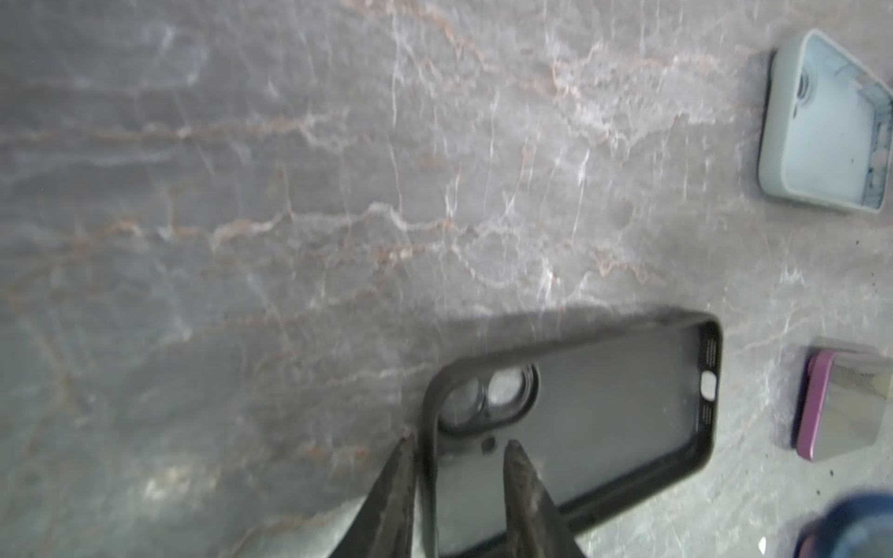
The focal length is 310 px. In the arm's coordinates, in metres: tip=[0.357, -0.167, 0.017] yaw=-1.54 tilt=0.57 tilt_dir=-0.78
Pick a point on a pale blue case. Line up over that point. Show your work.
Pale blue case: at (821, 135)
Going straight down, the gripper lands at: (444, 441)
Gap right in the picture ≈ 0.244 m
Gap up in the picture ≈ 0.121 m
Picture right, in the arm's axes = (cos(yaw), sin(yaw)) = (cos(-1.54), sin(-1.54)) = (0.031, -1.000)
Picture up, in the arm's axes = (-sin(yaw), cos(yaw)) = (1.000, 0.031)
Move = gap right · picture right + gap up · picture up = 0.244 · (0.031, -1.000) + 0.121 · (1.000, 0.031) = (0.129, -0.240) m
Target = tip + move = (0.357, -0.167) + (0.129, -0.240) = (0.486, -0.407) m
Length of the move = √(0.129² + (-0.240)²) = 0.272 m
Lined up already (within 0.02 m)? 0.272 ≥ 0.02, so no
